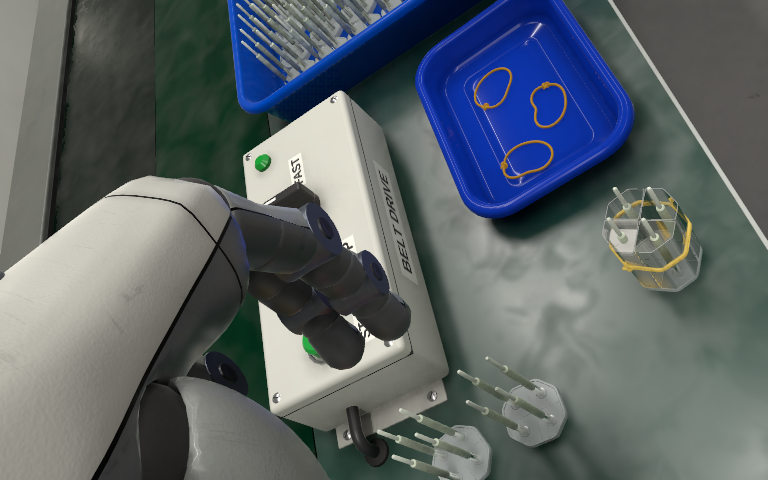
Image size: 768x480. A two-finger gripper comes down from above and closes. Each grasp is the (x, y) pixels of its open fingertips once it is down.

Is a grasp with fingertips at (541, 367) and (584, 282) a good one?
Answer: No

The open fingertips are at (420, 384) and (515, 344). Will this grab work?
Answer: No

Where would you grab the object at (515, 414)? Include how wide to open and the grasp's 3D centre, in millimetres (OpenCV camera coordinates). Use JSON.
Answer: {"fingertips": [[481, 438], [526, 354]], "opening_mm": 49, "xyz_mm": [62, 81, 367]}

